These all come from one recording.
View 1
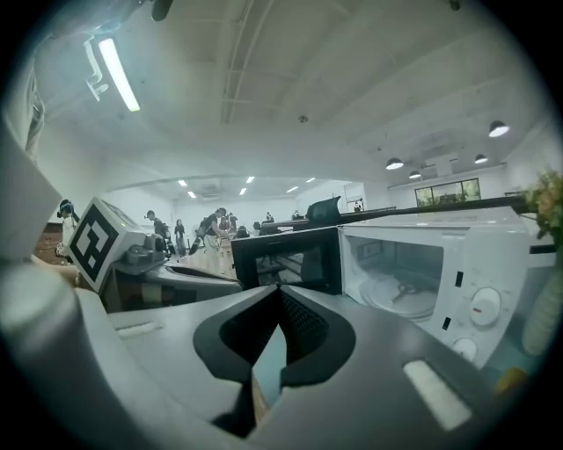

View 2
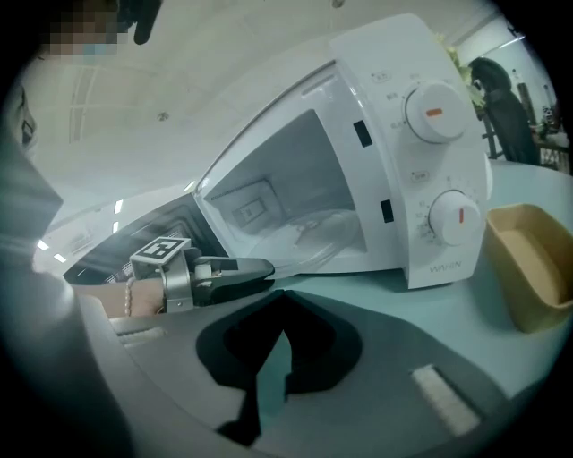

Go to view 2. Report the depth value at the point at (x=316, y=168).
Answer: About 0.38 metres
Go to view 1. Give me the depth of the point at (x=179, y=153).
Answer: About 2.18 metres
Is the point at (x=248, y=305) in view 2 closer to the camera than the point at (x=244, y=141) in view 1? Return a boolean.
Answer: True
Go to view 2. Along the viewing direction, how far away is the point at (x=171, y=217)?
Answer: About 0.23 metres
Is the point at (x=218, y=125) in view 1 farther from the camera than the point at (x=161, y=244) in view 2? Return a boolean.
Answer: True
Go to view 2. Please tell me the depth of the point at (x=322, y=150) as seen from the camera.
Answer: About 0.35 metres
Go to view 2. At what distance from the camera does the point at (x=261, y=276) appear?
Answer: About 0.17 metres
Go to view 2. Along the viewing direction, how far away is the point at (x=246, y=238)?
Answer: About 0.36 metres
